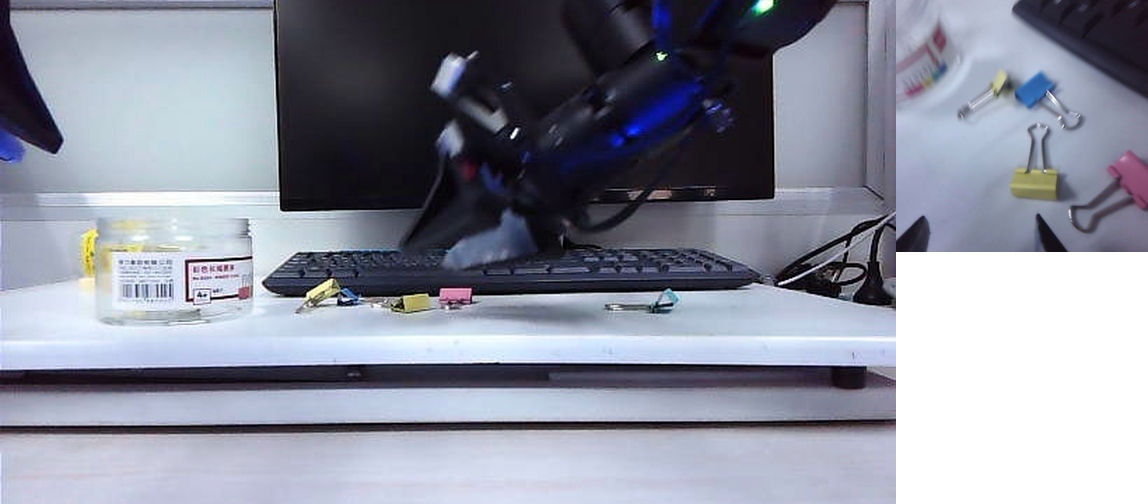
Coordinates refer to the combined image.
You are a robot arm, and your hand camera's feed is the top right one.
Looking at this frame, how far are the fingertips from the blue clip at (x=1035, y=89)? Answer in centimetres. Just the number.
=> 10.2
